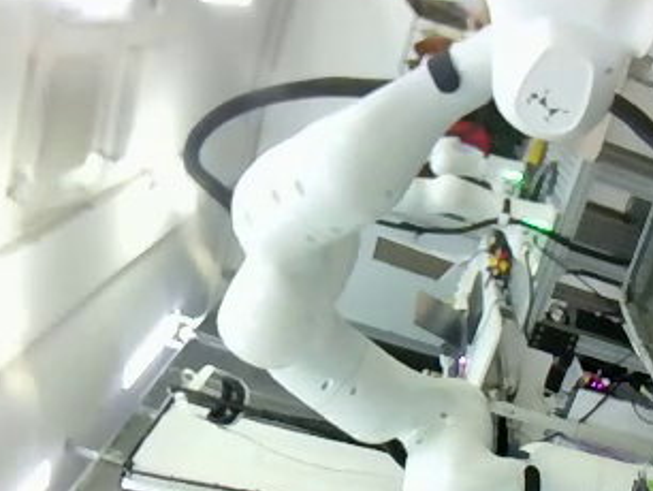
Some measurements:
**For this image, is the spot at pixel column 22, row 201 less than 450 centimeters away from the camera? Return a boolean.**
true

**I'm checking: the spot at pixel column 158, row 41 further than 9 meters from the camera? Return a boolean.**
false

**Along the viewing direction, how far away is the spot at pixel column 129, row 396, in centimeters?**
412.2 centimeters

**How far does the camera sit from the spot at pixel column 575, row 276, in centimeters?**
250.2 centimeters

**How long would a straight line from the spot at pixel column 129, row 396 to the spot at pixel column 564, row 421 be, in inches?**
99.5 inches

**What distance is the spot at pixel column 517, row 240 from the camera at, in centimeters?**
250.0 centimeters

